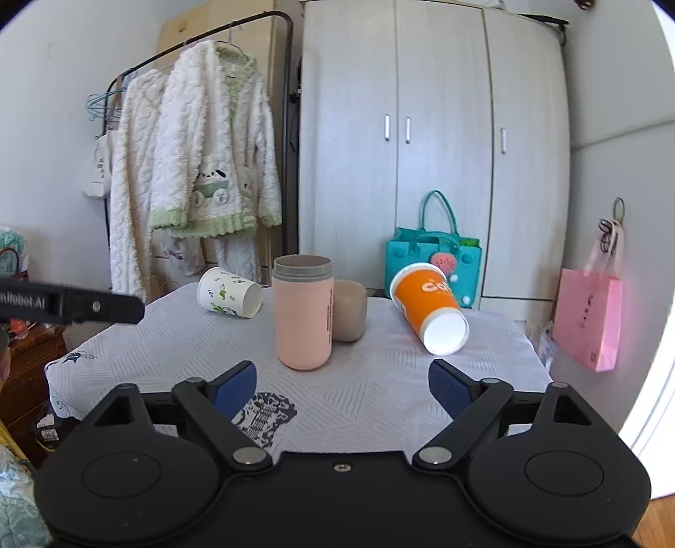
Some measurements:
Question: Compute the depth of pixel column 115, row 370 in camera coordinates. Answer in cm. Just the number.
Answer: 28.4

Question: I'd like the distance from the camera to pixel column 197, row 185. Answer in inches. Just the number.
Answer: 31.0

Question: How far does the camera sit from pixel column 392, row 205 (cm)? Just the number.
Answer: 106.7

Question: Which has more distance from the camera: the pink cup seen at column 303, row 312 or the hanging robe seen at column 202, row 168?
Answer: hanging robe

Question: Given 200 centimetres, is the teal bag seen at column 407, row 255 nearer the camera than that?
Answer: Yes.

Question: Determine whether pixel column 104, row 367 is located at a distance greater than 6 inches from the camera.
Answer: Yes.

